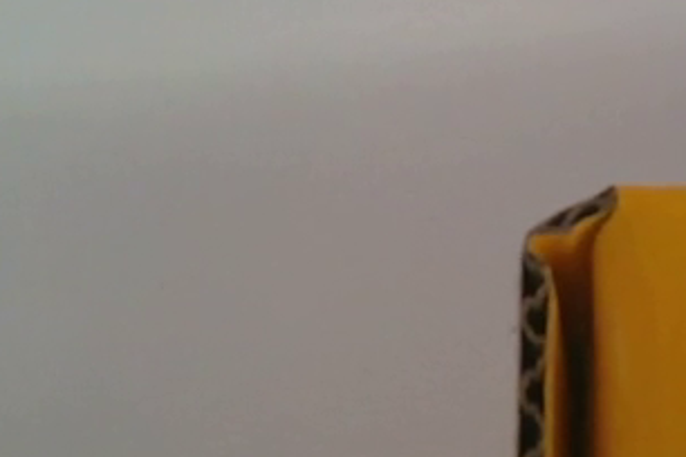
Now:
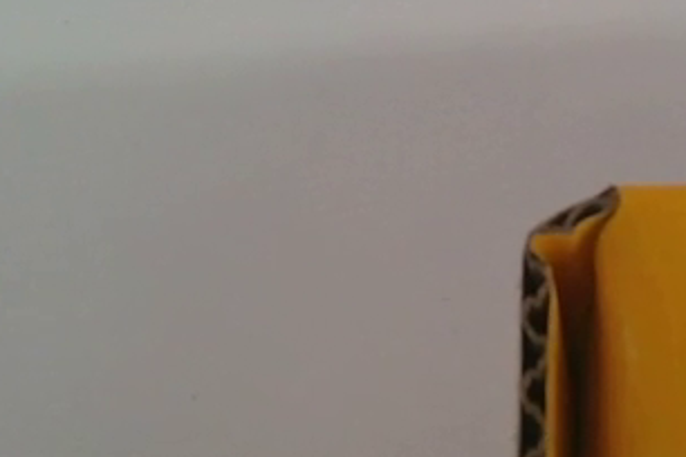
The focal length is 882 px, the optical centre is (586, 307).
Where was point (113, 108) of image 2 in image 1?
[69, 3]
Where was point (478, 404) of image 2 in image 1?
[454, 291]
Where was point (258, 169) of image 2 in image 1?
[222, 64]
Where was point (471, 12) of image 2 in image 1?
out of view
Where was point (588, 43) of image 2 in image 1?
out of view
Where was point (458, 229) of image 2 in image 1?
[427, 124]
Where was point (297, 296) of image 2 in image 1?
[266, 188]
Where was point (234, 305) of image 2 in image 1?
[203, 196]
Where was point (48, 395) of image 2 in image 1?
[16, 282]
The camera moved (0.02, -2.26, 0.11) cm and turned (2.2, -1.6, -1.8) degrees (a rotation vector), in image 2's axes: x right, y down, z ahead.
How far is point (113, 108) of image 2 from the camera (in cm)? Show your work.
In image 1: (69, 3)
Lens distortion: small
Without the rotation = (69, 3) rotated by (-2.2, 1.6, 1.8) degrees = (117, 30)
Parallax in y = 30 - 108 = -78 px
Pixels from centre = 30 - 307 = -277 px
Depth = (focal length · move down - pixels from centre · move ahead) / parallax = (882 · (-2.26) - (-277) · 0.11) / (-78) = (-1993.32 - (-30.47)) / (-78) = -1962.85 / (-78) = 25.2 cm
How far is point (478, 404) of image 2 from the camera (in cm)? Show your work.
In image 1: (454, 291)
Lens distortion: small
Without the rotation = (454, 291) rotated by (-2.2, 1.6, 1.8) degrees = (479, 321)
Parallax in y = 321 - 404 = -83 px
Pixels from centre = 321 - 307 = 14 px
Depth = (focal length · move down - pixels from centre · move ahead) / parallax = (882 · (-2.26) - 14 · 0.11) / (-83) = (-1993.32 - 1.54) / (-83) = -1994.86 / (-83) = 24.0 cm
